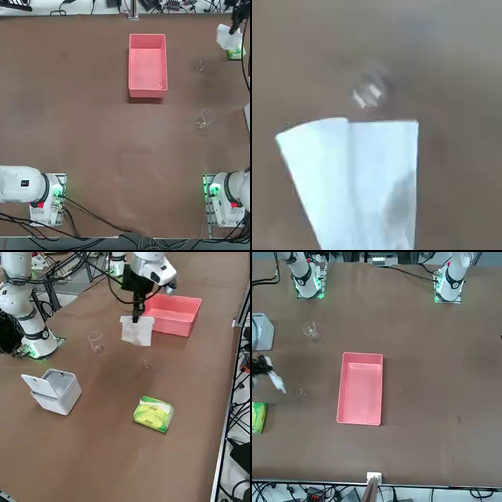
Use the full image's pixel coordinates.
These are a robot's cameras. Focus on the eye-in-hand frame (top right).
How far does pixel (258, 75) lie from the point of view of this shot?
18.3 in.
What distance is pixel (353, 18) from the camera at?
17.0 in.
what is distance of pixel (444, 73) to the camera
16.8 in.
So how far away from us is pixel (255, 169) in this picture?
19.5 in.
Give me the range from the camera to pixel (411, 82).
17.1 in.
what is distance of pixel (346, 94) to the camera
17.8 in.
